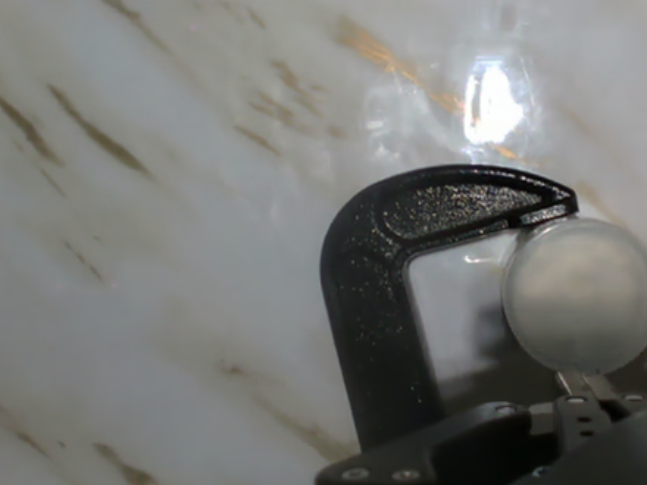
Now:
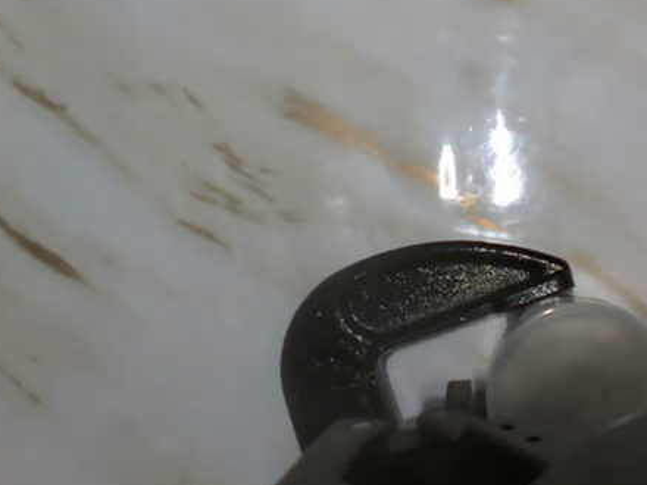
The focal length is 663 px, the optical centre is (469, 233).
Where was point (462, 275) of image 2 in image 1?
[483, 195]
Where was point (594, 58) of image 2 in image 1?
[614, 13]
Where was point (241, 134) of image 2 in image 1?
[296, 54]
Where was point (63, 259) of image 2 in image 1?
[131, 152]
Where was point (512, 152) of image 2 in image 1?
[534, 89]
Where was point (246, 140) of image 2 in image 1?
[300, 60]
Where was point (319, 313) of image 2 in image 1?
[357, 217]
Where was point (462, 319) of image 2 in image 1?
[480, 232]
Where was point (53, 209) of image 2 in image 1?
[123, 106]
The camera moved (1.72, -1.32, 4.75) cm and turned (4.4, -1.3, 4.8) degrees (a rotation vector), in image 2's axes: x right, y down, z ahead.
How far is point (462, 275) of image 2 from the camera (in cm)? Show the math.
Same point in image 1: (483, 195)
Lens distortion: small
Without the rotation = (483, 195) rotated by (-4.4, 1.3, -4.8) degrees = (497, 244)
Disparity in x = 497 - 462 = 35 px
Pixels from centre = 497 - 469 = 28 px
Depth = (focal length · move right - pixels from centre · move ahead) / disparity = (663 · 1.72 - 28 · 4.75) / 35 = (1140.36 - 133) / 35 = 1007.36 / 35 = 28.8 cm
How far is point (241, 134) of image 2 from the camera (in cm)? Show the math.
Same point in image 1: (296, 54)
Lens distortion: small
Without the rotation = (296, 54) rotated by (-4.4, 1.3, -4.8) degrees = (303, 122)
Disparity in x = 303 - 241 = 62 px
Pixels from centre = 303 - 469 = -166 px
Depth = (focal length · move right - pixels from centre · move ahead) / disparity = (663 · 1.72 - (-166) · 4.75) / 62 = (1140.36 - (-788.5)) / 62 = 1928.86 / 62 = 31.1 cm
